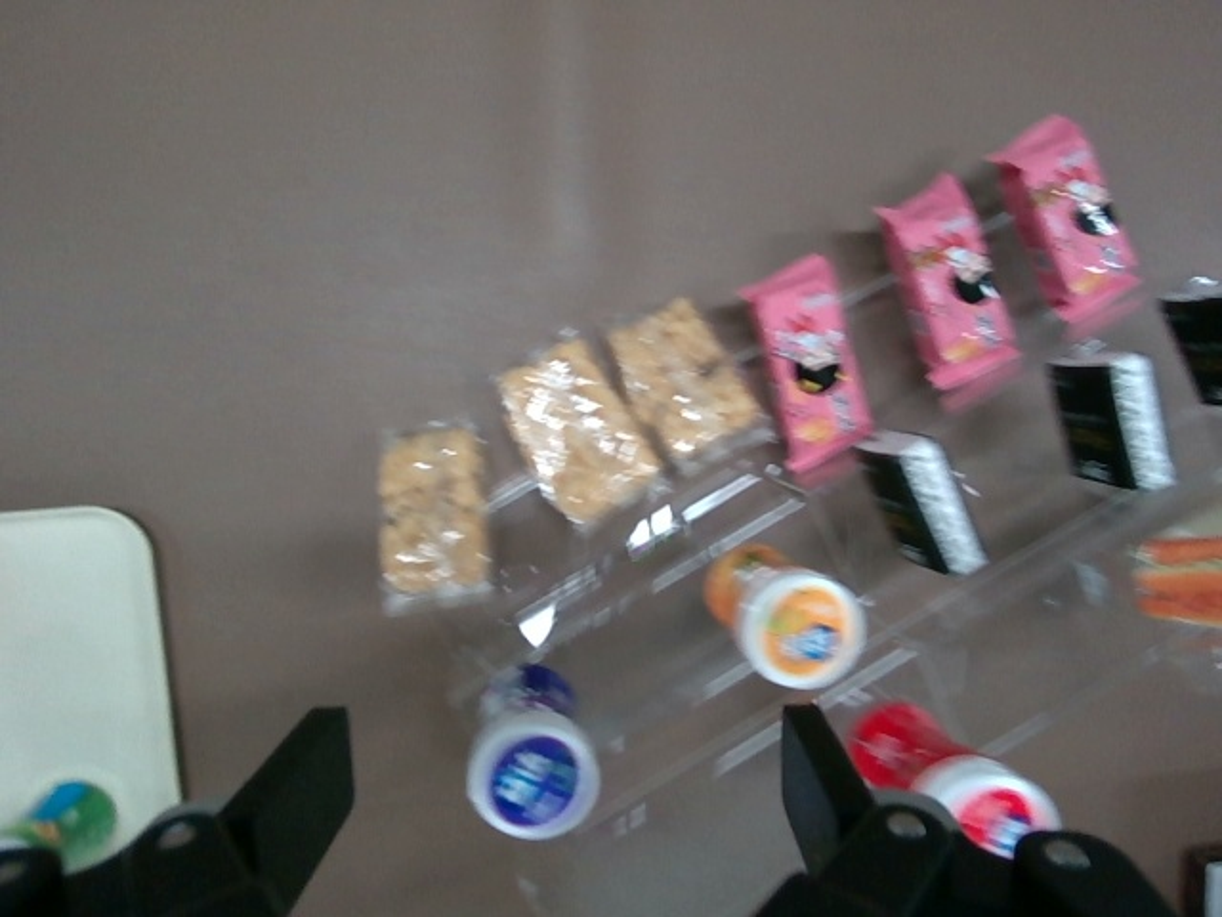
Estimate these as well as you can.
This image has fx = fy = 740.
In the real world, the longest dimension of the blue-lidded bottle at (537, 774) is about 9 centimetres.
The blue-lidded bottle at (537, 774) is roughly 5 centimetres across.
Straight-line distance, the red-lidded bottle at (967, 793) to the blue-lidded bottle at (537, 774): 18 centimetres.
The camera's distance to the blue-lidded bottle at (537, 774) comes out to 33 centimetres.
